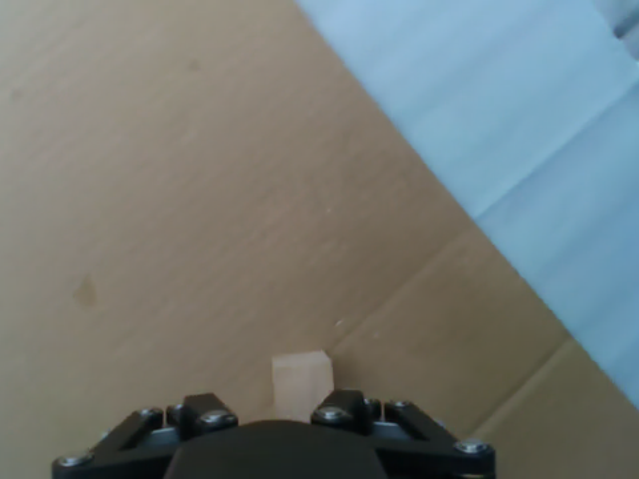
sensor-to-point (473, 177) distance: 13.6 inches
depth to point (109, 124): 12.4 inches
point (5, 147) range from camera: 12.1 inches
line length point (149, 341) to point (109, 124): 4.6 inches
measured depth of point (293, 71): 13.0 inches
